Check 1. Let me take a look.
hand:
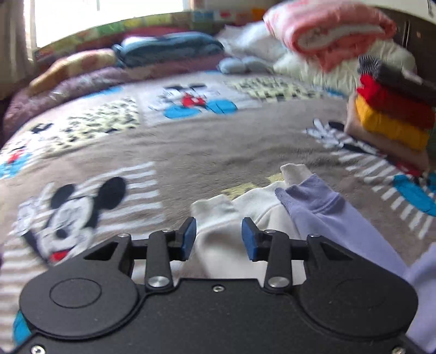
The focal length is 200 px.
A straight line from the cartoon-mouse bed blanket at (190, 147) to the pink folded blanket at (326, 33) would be 0.76 metres long.
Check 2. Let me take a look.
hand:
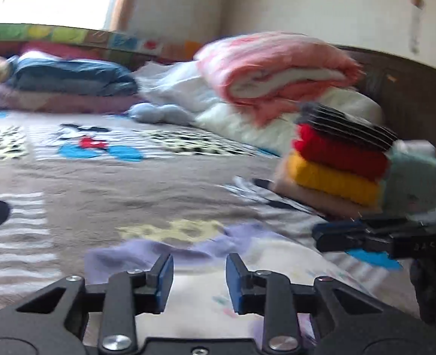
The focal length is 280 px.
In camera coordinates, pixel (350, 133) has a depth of 0.48 metres.
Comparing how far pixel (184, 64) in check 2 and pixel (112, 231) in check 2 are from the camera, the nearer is pixel (112, 231) in check 2.
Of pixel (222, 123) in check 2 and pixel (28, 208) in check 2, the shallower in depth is pixel (28, 208) in check 2.
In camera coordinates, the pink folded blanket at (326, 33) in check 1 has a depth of 0.59 metres.
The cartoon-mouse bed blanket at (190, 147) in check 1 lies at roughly 0.35 metres from the camera.
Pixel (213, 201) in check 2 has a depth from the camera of 0.44 metres.
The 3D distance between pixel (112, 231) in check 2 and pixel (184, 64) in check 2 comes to 1.30 metres.
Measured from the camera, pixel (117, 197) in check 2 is 0.37 metres away.
